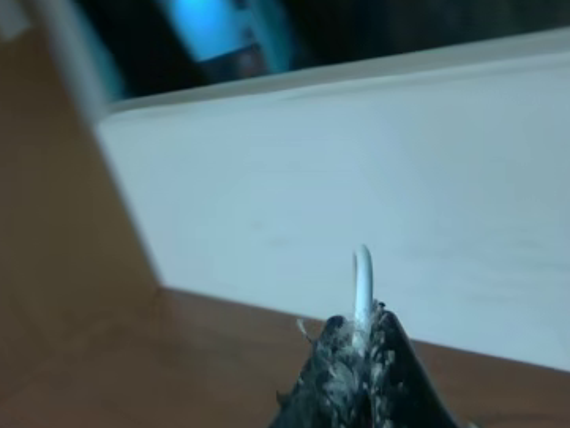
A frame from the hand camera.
(1) Tell me which of the spot at (236, 155) and the spot at (390, 212) sits nearer to the lens. Use a full sentence.
Solution: Between the spot at (236, 155) and the spot at (390, 212), the one more in the foreground is the spot at (390, 212).
(2) Distance of the spot at (362, 65) from the lens? A rough figure will do. Use a full sentence.
Solution: Along the camera's viewing axis, the spot at (362, 65) is 59 centimeters out.
(3) Hey, which is nearer the camera, the spot at (403, 376) or the spot at (526, 188)? Use a full sentence.
Solution: In the comparison between the spot at (403, 376) and the spot at (526, 188), the closer to the camera is the spot at (403, 376).
(4) How far away does the spot at (363, 68) sit from the point where this was shot? A rough figure will do. Use a full sentence.
Solution: Along the camera's viewing axis, the spot at (363, 68) is 58 centimeters out.
(5) In this picture, how far from the camera is the spot at (24, 78)? A rough figure will do. Use a full sentence.
Solution: The estimated depth of the spot at (24, 78) from the camera is 89 centimeters.
(6) I'd like to know the distance between the spot at (236, 155) and the spot at (526, 188). A rough figure will do. Use a full sentence.
Solution: The straight-line distance between the spot at (236, 155) and the spot at (526, 188) is 41 centimeters.
